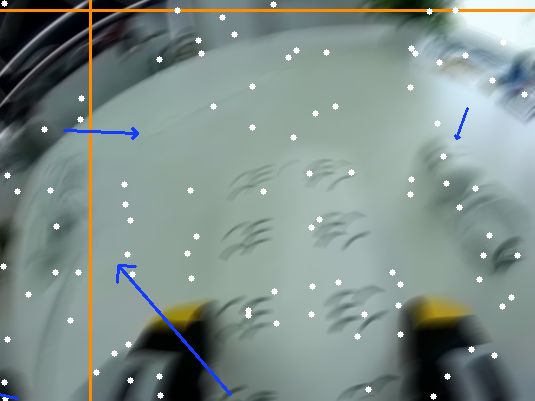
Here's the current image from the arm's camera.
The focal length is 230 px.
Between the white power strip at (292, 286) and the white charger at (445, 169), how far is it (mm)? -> Best guess: 137 mm.
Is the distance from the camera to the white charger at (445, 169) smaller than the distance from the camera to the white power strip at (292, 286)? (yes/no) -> no
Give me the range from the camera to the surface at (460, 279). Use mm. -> That's 102 mm.
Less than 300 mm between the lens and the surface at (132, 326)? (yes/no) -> yes
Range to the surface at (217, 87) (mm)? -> About 389 mm from the camera.
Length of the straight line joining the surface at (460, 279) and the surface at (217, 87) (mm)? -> Estimated: 456 mm.
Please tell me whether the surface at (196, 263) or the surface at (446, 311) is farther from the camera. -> The more distant is the surface at (196, 263).
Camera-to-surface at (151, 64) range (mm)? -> Close to 1254 mm.
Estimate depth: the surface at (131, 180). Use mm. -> It's 234 mm away.
